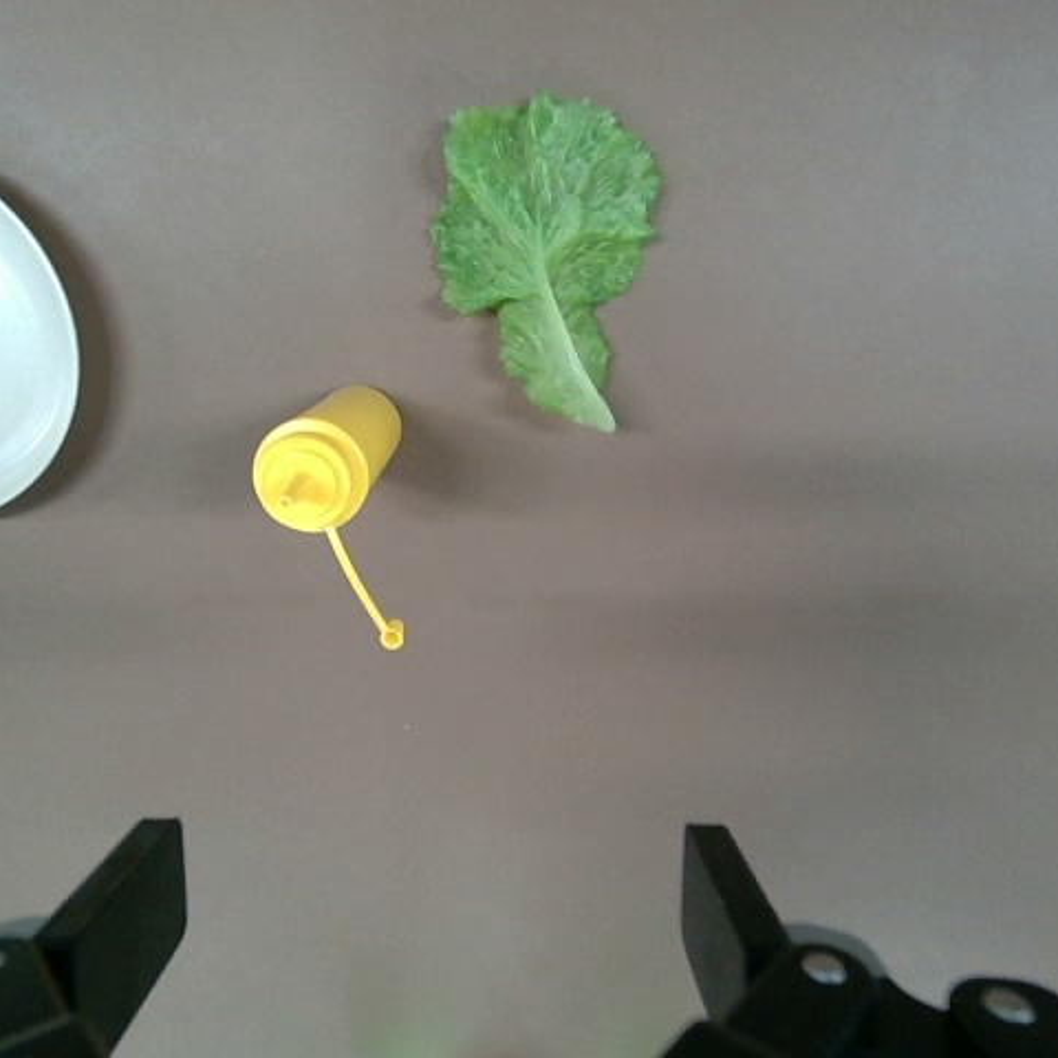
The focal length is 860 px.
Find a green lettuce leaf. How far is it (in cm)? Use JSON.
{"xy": [543, 230], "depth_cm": 43.2}
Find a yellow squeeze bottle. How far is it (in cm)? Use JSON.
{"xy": [318, 463], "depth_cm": 33.7}
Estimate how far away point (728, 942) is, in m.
0.119
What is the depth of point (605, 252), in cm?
44.8
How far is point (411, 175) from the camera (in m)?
0.444
